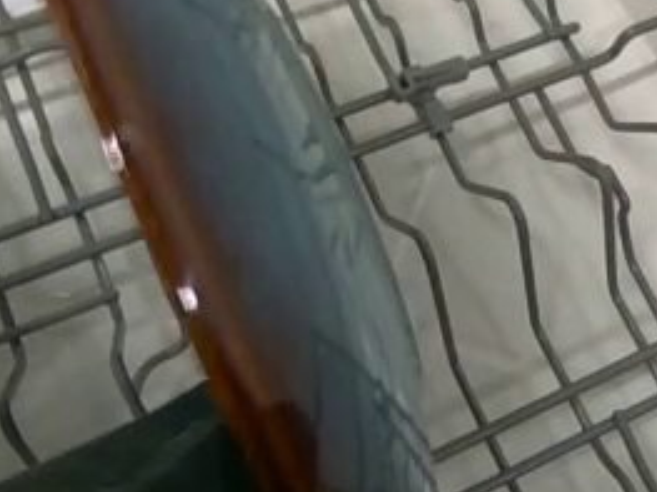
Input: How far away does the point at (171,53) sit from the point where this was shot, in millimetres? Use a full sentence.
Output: Measured from the camera, the point at (171,53) is 101mm away.
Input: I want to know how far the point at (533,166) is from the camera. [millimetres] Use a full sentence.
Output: The camera sees the point at (533,166) at a depth of 330mm.
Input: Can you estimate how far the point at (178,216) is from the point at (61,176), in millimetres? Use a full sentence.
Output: The real-world distance between the point at (61,176) and the point at (178,216) is approximately 245mm.
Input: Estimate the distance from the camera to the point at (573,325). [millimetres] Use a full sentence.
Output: The point at (573,325) sits 311mm from the camera.
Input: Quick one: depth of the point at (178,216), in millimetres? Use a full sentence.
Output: The distance between the lens and the point at (178,216) is 98mm.
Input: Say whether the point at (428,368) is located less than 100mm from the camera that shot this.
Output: No.
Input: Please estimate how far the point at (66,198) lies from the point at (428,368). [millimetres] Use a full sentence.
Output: A straight line from the point at (66,198) to the point at (428,368) would be 126mm long.
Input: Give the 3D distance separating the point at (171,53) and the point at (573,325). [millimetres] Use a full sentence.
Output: The direct distance between the point at (171,53) and the point at (573,325) works out to 234mm.
